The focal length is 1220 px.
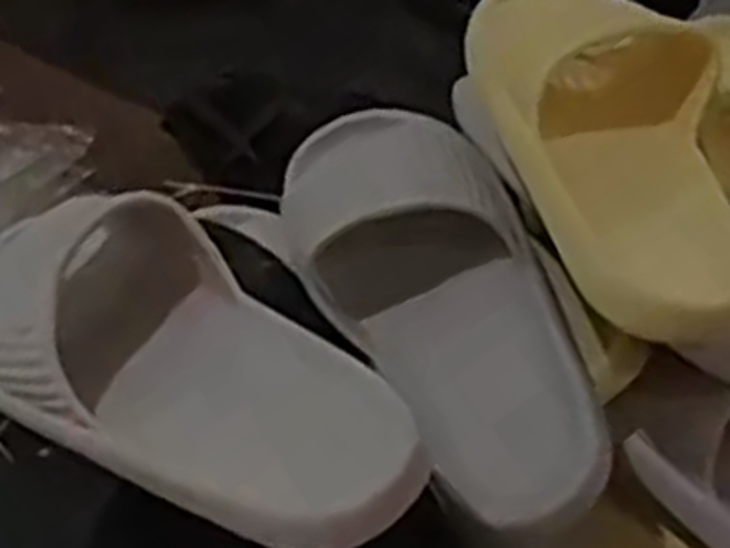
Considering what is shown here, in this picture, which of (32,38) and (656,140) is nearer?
(656,140)

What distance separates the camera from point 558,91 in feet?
2.105

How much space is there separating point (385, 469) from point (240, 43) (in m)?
0.809

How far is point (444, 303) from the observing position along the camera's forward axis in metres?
0.579

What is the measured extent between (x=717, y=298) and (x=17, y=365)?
0.958 ft

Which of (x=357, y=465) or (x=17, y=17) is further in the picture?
(x=17, y=17)

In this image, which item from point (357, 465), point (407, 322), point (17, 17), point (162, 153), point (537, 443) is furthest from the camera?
point (17, 17)

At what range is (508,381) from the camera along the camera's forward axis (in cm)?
54.7

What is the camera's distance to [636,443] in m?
0.597

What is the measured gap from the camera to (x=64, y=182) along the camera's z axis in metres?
0.891

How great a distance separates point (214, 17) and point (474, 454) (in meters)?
0.789

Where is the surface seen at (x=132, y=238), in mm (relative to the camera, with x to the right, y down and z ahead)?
(-110, -17, 591)

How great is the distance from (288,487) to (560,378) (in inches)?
5.75

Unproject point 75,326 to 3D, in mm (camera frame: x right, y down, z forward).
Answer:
(-136, 25, 586)

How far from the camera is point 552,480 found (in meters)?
0.524

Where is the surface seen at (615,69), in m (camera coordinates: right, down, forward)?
(0.128, -0.104, 0.621)

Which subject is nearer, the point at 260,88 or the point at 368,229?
the point at 368,229

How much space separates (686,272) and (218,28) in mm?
800

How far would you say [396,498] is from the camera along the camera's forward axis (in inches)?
17.62

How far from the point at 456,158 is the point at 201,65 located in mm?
627

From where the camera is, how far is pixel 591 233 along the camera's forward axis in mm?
534

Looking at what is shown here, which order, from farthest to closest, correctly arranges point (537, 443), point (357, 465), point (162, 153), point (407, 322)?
1. point (162, 153)
2. point (407, 322)
3. point (537, 443)
4. point (357, 465)

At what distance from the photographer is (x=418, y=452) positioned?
45.1 centimetres
